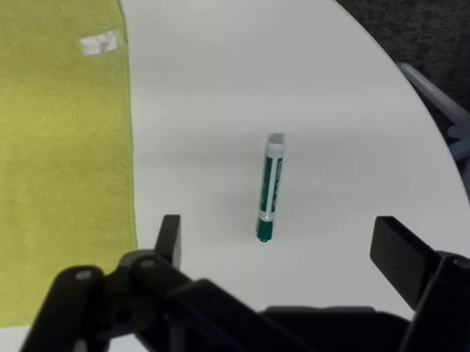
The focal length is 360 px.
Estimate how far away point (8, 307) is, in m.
0.43
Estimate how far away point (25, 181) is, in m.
0.38
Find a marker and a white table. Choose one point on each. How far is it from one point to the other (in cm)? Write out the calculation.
Marker: at (270, 188), depth ≈ 42.0 cm
White table: at (350, 157), depth ≈ 42.1 cm
Gap in the image plane ≈ 10.1 cm
Depth gap = 42.1 − 42.0 = 0.1 cm
Total distance = √(gap in the image plane² + depth gap²) = √(10.1² + 0.1²) = 10.1 cm
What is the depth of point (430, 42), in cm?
115.6
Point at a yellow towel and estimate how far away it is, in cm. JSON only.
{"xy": [17, 170], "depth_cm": 38.0}
